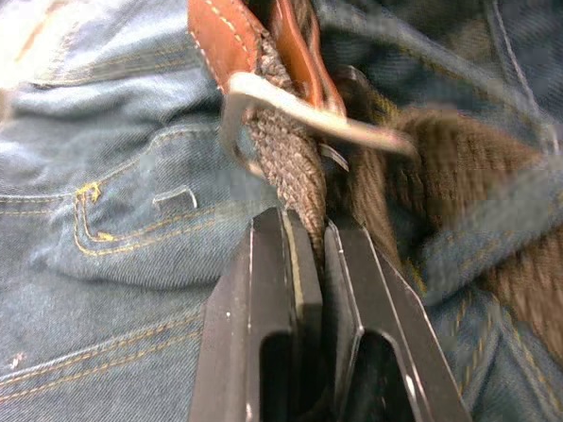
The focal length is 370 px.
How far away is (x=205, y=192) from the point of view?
0.475 feet

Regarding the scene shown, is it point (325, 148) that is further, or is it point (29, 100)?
point (29, 100)

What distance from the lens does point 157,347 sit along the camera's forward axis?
13.2 cm

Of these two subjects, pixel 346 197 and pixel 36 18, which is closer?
pixel 346 197

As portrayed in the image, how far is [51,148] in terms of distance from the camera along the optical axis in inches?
7.88

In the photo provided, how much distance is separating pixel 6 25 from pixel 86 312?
0.29m

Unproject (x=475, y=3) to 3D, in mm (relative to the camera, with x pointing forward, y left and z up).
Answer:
(115, -61, 65)

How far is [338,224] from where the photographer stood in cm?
7.4

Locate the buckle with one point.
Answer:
(305,115)

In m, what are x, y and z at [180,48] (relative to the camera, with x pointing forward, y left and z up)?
(0.184, 0.050, 0.081)

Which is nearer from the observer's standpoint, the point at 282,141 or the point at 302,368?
the point at 302,368

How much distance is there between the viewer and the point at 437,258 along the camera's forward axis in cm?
8.5

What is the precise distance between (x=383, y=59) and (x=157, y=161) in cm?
10.1

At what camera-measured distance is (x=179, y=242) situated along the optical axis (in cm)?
14.0

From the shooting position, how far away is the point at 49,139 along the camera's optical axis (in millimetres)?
205

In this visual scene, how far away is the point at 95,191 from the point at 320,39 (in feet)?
0.42

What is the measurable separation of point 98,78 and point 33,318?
13.0cm

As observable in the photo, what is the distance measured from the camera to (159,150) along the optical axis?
16.0 centimetres
